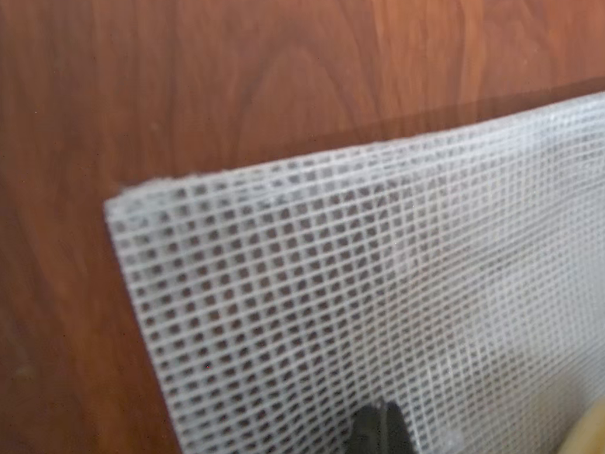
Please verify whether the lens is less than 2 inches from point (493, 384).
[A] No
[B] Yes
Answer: [A]
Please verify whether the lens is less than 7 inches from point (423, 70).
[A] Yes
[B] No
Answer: [A]
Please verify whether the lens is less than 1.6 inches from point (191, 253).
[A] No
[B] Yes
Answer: [A]
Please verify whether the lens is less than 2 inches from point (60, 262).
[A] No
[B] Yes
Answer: [A]
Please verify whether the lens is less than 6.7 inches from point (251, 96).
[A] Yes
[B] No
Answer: [A]
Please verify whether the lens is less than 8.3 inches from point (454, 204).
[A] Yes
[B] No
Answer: [A]
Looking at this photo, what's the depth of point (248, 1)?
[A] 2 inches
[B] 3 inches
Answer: [B]
